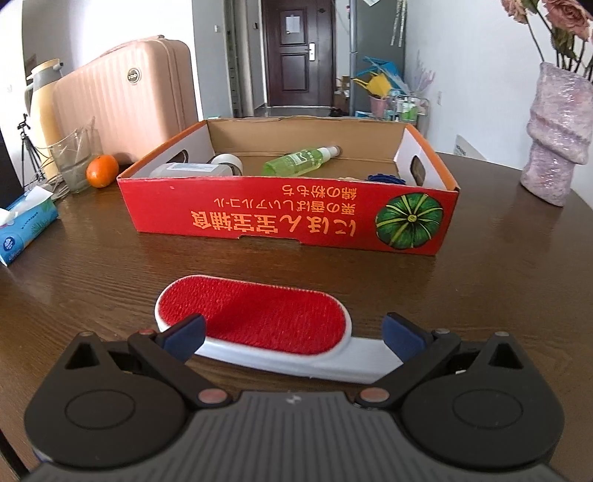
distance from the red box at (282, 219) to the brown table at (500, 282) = 0.215 meters
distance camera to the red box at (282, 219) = 0.238 meters
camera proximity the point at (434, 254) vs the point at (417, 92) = the point at (434, 254)
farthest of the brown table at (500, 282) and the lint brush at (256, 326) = the brown table
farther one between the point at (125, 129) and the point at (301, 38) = the point at (301, 38)
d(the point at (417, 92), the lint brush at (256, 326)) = 2.348 meters
